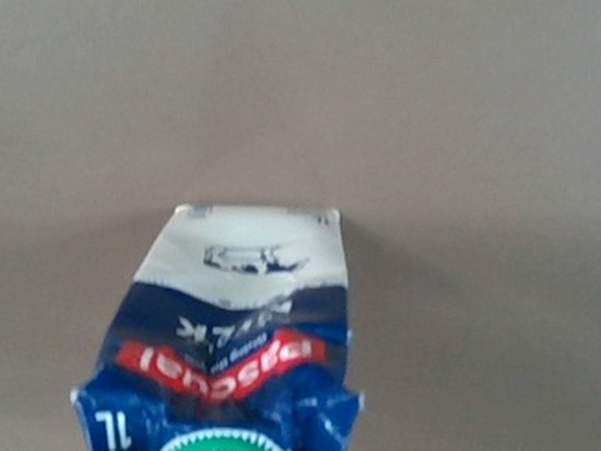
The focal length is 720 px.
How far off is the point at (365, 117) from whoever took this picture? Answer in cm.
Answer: 31.7 centimetres
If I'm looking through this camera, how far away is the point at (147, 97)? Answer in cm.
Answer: 31.6 centimetres
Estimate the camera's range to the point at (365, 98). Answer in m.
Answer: 0.315 metres
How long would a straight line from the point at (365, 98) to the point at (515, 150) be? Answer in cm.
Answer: 7.0 centimetres
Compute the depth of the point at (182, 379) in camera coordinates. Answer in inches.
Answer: 6.6 inches
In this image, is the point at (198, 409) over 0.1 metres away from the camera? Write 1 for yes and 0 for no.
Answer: 1
